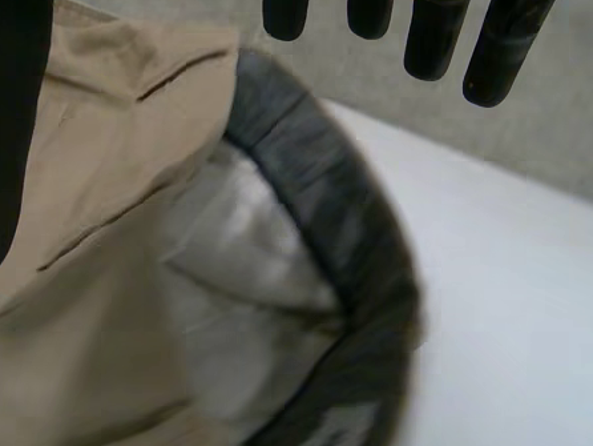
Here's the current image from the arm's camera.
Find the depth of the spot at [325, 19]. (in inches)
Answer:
23 inches
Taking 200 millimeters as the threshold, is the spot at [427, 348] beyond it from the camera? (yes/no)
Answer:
yes
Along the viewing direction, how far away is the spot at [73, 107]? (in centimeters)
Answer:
25 centimeters
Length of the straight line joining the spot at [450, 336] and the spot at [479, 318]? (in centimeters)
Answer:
4 centimeters
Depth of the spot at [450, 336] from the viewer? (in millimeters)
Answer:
413 millimeters
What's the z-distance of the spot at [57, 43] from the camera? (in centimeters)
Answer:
27 centimeters
